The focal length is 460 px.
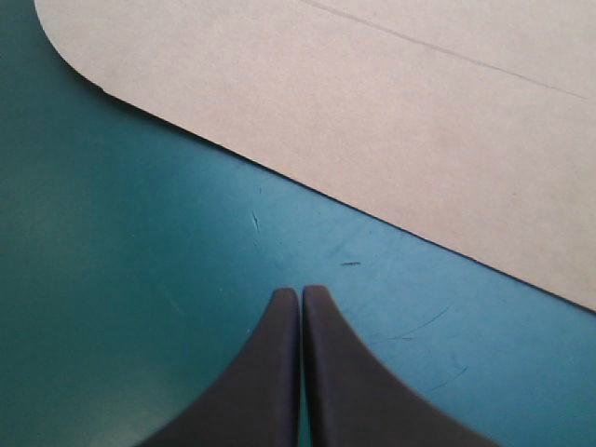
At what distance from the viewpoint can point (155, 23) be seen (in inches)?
10.98

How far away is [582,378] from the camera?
0.645 ft

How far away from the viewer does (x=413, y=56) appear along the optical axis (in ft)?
0.838

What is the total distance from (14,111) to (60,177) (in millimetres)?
55

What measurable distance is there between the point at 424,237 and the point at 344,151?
0.060 m

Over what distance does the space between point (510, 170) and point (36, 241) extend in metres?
0.241

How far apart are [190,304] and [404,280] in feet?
0.334

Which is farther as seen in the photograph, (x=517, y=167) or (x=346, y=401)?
(x=517, y=167)

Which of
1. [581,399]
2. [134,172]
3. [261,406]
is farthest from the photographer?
[134,172]

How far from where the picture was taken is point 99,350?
0.712 ft

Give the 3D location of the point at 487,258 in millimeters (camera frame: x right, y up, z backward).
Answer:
(90, -27, -215)

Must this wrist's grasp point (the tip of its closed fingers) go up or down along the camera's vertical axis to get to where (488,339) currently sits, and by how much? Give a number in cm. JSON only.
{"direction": "down", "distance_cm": 3.0}

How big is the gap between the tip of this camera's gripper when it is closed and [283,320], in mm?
24

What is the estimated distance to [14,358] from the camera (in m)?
0.219

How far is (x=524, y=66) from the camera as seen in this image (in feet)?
0.811

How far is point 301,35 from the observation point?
0.267 m

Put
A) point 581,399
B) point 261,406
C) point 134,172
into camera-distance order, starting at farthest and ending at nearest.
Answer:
point 134,172, point 581,399, point 261,406

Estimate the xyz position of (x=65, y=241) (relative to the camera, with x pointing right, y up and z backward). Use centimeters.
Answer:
(-11.6, -2.1, -23.7)

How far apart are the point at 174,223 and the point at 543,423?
188mm

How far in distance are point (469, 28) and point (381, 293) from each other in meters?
0.156

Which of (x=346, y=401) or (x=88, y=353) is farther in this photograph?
(x=88, y=353)

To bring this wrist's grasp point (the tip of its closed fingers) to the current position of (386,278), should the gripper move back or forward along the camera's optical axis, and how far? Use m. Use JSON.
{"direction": "forward", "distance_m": 0.097}

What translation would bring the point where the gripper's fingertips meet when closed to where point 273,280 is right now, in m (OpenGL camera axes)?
(-0.012, -0.007, -0.101)

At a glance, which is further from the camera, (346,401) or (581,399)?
(581,399)

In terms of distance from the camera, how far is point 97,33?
0.279 m

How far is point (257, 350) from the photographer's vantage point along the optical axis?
0.086 meters

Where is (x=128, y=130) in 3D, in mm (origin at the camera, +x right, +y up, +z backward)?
(-92, 39, -256)
